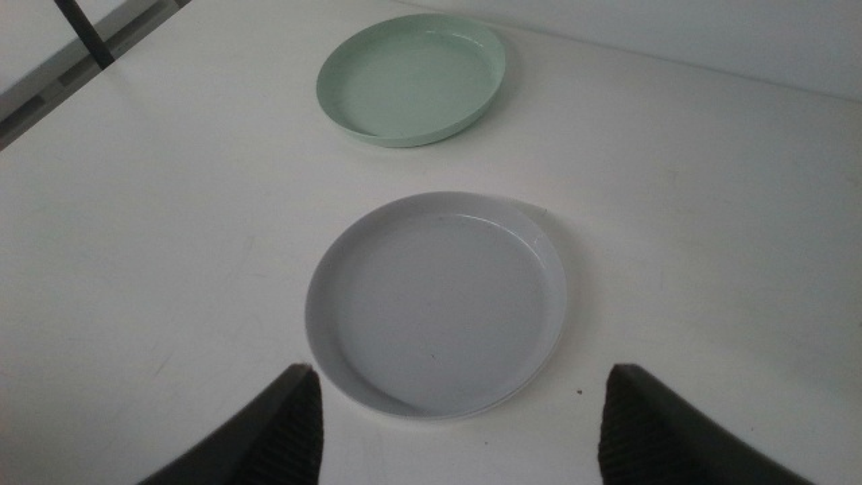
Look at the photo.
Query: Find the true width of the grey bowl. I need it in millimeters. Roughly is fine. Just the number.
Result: 190
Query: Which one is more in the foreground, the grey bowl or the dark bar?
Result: grey bowl
